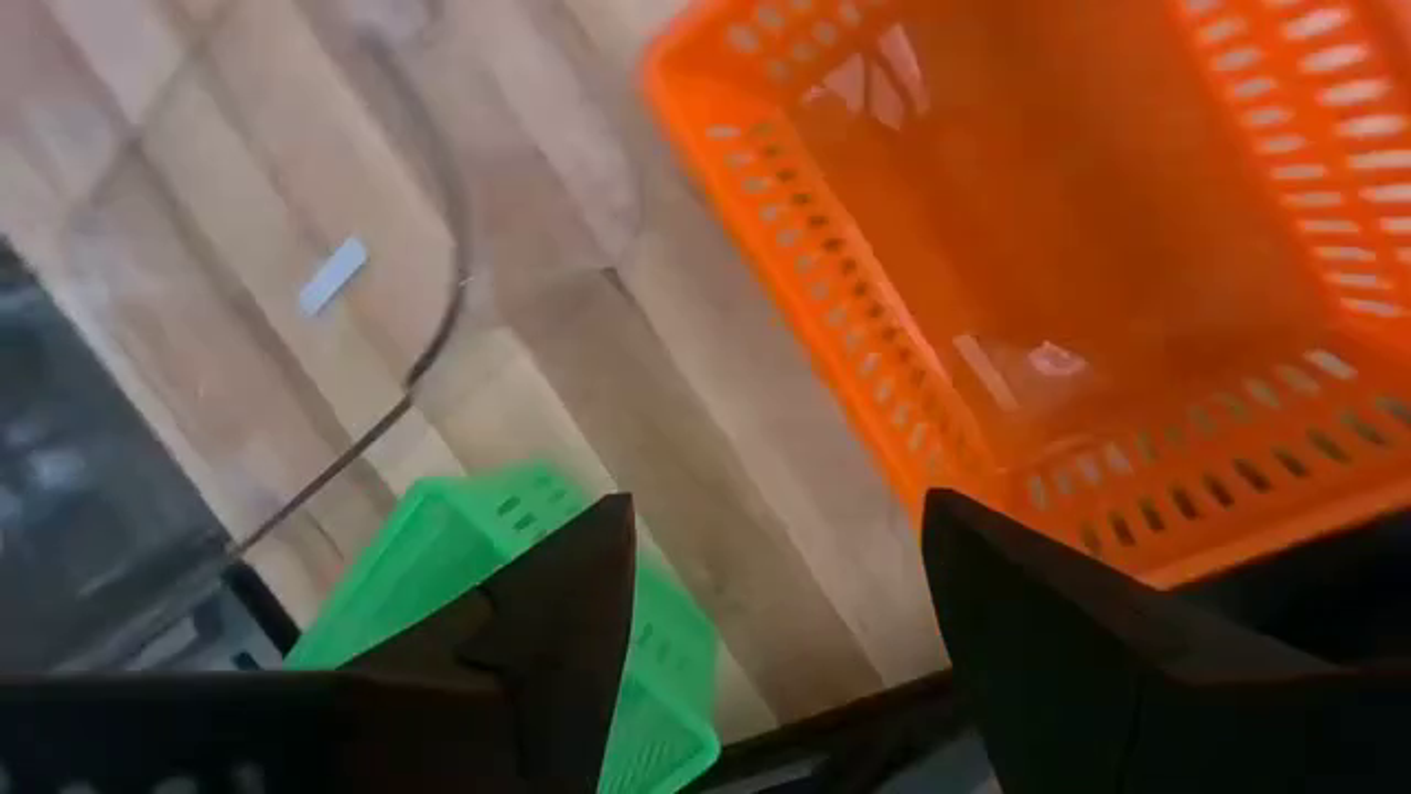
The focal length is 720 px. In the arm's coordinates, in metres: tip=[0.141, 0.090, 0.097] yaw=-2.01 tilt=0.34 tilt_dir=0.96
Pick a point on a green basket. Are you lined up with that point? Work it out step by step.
Green basket: pixel (424, 570)
Where the gripper would land: (855, 409)
Error right in the image ≈ -0.133 m
Error up in the image ≈ -0.069 m
Image right, in the arm's axes = (cos(yaw), sin(yaw)) = (cos(-2.01), sin(-2.01)) = (-0.425, -0.905)
Image up, in the arm's axes = (-sin(yaw), cos(yaw)) = (0.905, -0.425)
Move = error right · image right + error up · image up = -0.133 · (-0.425, -0.905) + (-0.069) · (0.905, -0.425) = (-0.006, 0.150) m
Target = tip + move = (0.141, 0.090) + (-0.006, 0.150) = (0.135, 0.240) m
Distance to move = √((-0.006)² + 0.150²) = 0.150 m
Lined up (within 0.02 m)? 0.150 ≥ 0.02, so no
